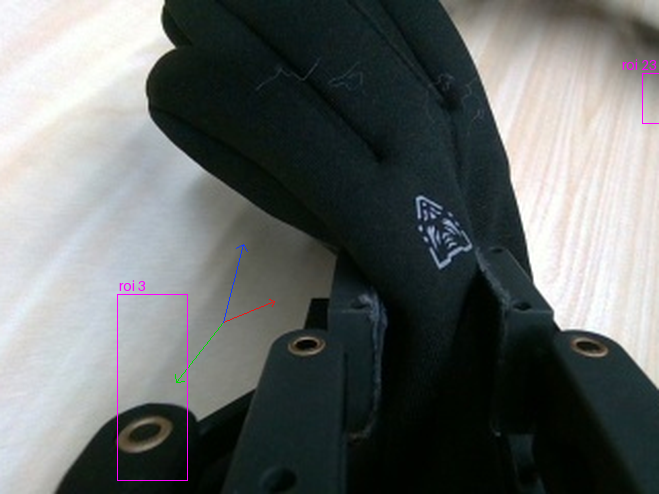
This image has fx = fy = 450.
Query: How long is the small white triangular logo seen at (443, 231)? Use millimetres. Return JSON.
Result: {"value_mm": 14}
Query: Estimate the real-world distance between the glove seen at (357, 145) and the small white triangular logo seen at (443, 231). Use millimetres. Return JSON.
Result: {"value_mm": 24}
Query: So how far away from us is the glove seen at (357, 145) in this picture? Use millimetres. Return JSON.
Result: {"value_mm": 89}
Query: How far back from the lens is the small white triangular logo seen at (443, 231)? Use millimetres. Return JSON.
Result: {"value_mm": 88}
